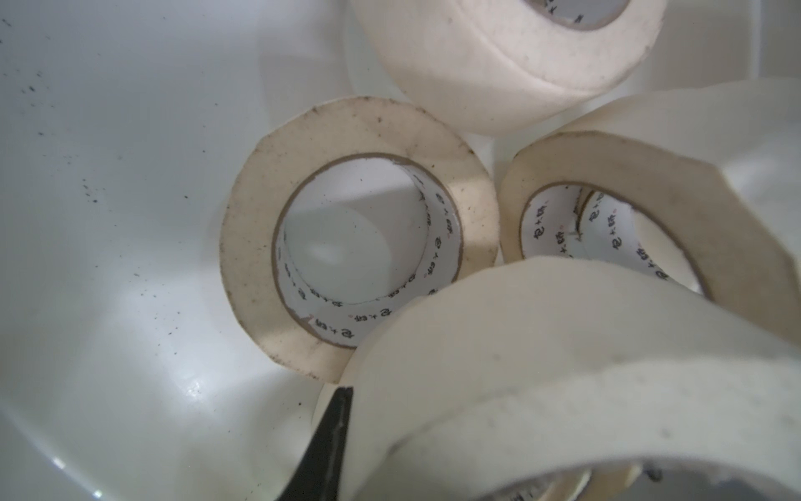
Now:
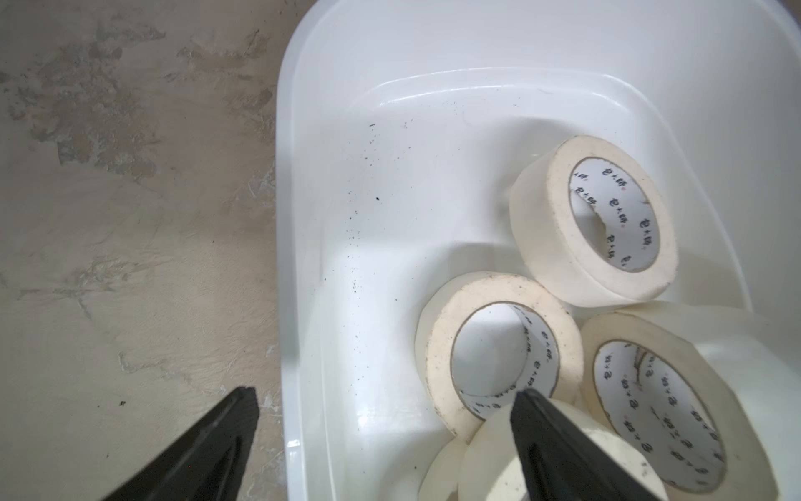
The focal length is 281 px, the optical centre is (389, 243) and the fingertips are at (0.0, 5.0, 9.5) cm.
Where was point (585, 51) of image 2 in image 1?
out of view
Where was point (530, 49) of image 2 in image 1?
out of view
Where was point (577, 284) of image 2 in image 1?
[472, 76]
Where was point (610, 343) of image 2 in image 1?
[546, 189]
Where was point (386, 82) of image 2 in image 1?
out of view
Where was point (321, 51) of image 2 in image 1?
out of view
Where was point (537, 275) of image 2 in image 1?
[404, 84]
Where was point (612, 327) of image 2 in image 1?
[551, 163]
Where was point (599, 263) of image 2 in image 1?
[516, 13]
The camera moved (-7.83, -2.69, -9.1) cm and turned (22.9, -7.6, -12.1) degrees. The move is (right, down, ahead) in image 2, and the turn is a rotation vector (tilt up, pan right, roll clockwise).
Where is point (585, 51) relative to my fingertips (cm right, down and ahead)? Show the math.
Match in image 1: out of view, so can't triangulate
Depth by eye ≈ 20.9 cm
Right of the camera ≈ 14.8 cm
Down from the camera ≈ -13.4 cm
Offset = (right, down, depth) - fingertips = (14.8, -13.4, 20.9) - (0.0, 5.0, 9.5) = (14.8, -18.4, 11.4) cm
Between the fingers? no
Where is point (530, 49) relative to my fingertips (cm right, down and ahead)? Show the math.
Match in image 1: out of view, so can't triangulate
Depth by eye ≈ 20.8 cm
Right of the camera ≈ 10.5 cm
Down from the camera ≈ -13.5 cm
Offset = (right, down, depth) - fingertips = (10.5, -13.5, 20.8) - (0.0, 5.0, 9.5) = (10.5, -18.5, 11.3) cm
Between the fingers? no
